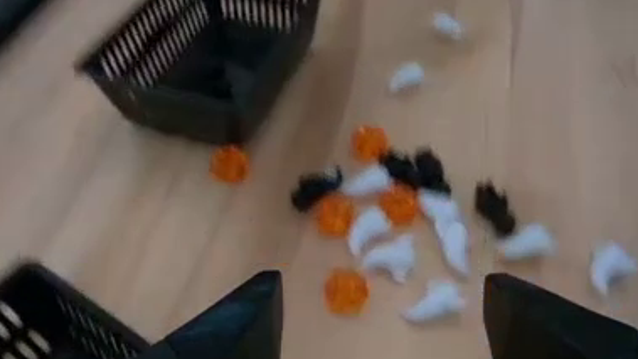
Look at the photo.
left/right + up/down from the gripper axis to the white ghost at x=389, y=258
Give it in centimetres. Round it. 1 to the right, 7 down
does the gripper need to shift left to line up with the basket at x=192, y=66 yes
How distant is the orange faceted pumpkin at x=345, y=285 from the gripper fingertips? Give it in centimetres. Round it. 18
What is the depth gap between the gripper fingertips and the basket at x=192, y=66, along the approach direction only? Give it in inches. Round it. 13
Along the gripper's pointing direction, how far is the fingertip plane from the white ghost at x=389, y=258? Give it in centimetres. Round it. 17
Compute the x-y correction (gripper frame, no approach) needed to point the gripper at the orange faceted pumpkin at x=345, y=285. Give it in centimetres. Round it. 1 to the left, 8 down
